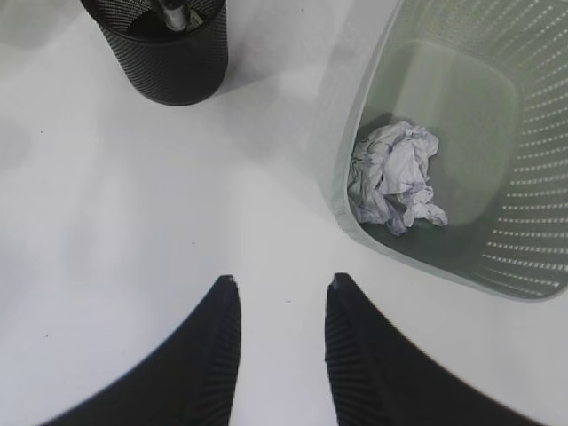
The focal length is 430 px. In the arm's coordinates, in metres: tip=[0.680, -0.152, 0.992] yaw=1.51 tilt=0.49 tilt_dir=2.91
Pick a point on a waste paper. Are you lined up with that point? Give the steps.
Waste paper: at (395, 174)
Spot straight below the gripper: (251, 245)
Gap right in the picture ≈ 0.093 m
Gap up in the picture ≈ 0.049 m
Picture right, in the arm's axes = (cos(yaw), sin(yaw)) = (cos(1.51), sin(1.51)) = (0.061, 0.998)
Picture up, in the arm's axes = (-sin(yaw), cos(yaw)) = (-0.998, 0.061)
Move = gap right × picture right + gap up × picture up = 0.093 × (0.061, 0.998) + 0.049 × (-0.998, 0.061) = (-0.043, 0.096) m
Goal = tip + move = (0.680, -0.152) + (-0.043, 0.096) = (0.637, -0.056) m
Length of the move = √((-0.043)² + 0.096²) = 0.105 m
Lined up (within 0.02 m)? 0.105 ≥ 0.02, so no
